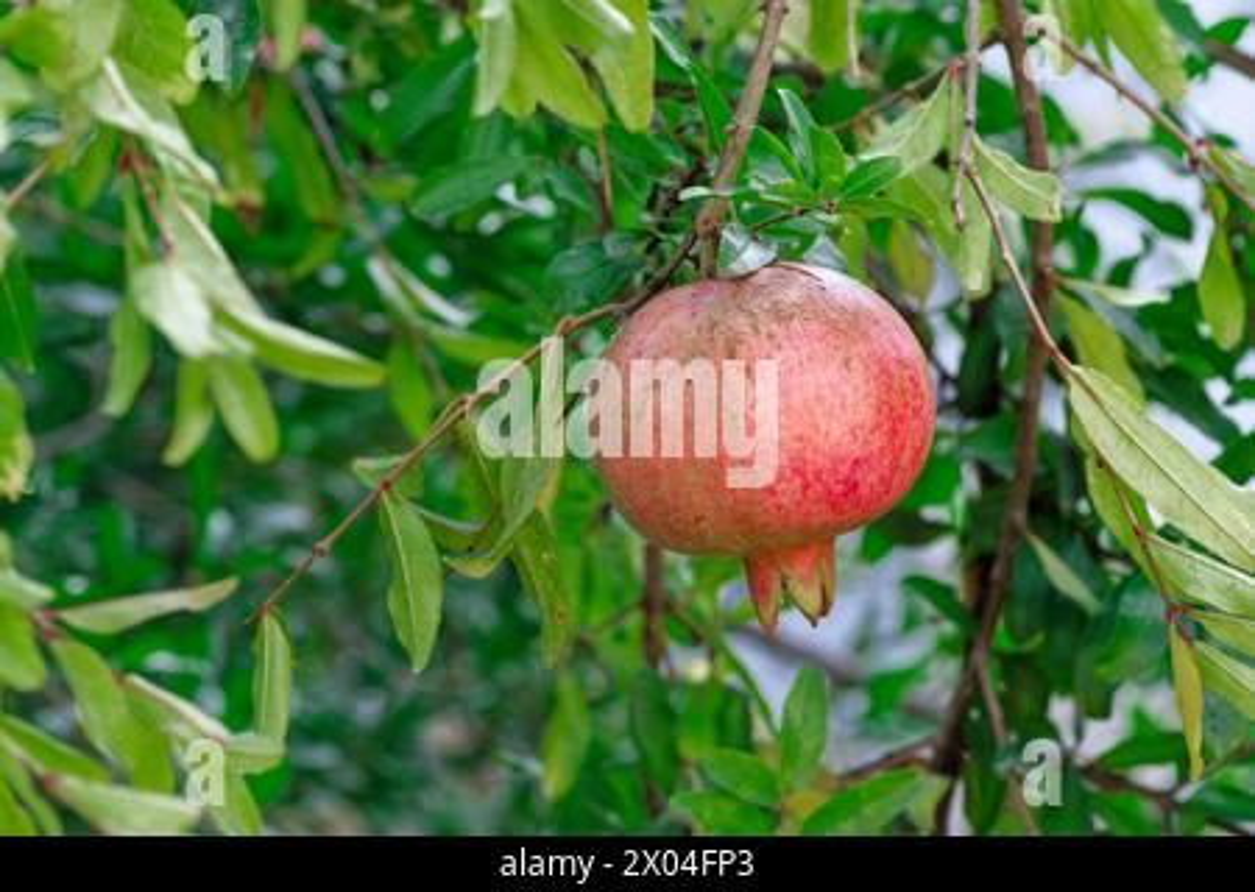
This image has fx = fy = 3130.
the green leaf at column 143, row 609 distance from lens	82 centimetres.
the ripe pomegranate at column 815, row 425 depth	76 centimetres.
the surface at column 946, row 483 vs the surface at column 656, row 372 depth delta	39 centimetres.
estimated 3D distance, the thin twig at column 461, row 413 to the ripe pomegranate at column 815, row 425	11 centimetres.
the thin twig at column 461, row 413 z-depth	83 centimetres.
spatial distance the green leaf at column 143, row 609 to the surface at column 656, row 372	15 centimetres.
